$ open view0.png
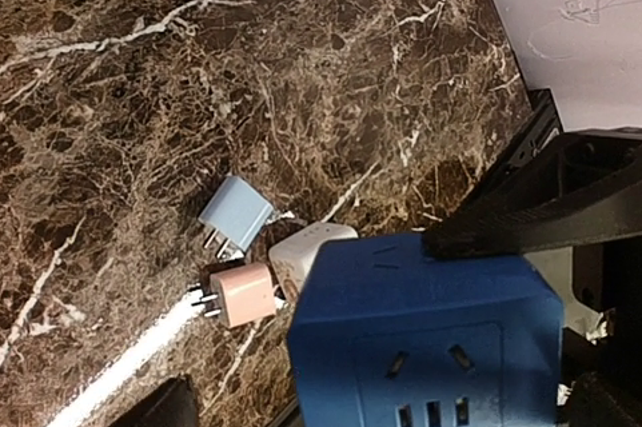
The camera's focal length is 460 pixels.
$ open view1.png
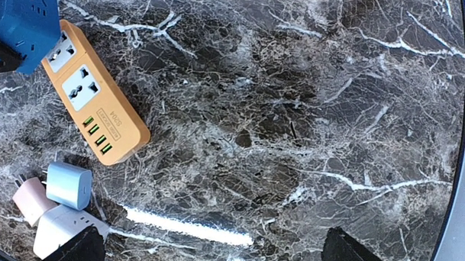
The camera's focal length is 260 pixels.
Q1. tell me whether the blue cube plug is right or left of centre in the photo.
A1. left

